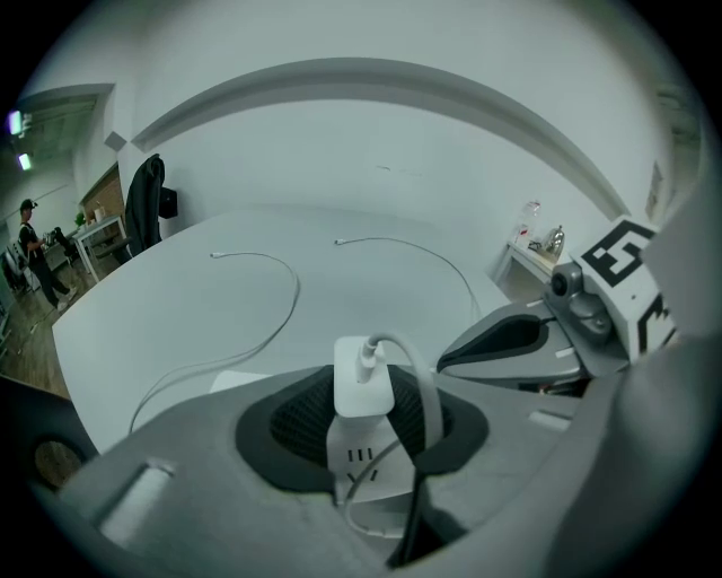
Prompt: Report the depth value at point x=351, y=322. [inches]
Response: Depth: 8.8 in.

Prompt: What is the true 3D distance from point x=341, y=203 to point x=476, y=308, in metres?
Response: Looks like 0.894 m.

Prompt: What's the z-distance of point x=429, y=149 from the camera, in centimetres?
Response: I'd say 70.2 cm.

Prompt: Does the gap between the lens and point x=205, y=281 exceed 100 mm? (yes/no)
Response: Yes.

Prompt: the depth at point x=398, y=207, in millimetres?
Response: About 894 mm.

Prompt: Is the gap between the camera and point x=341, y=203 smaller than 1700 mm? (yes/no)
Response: Yes.

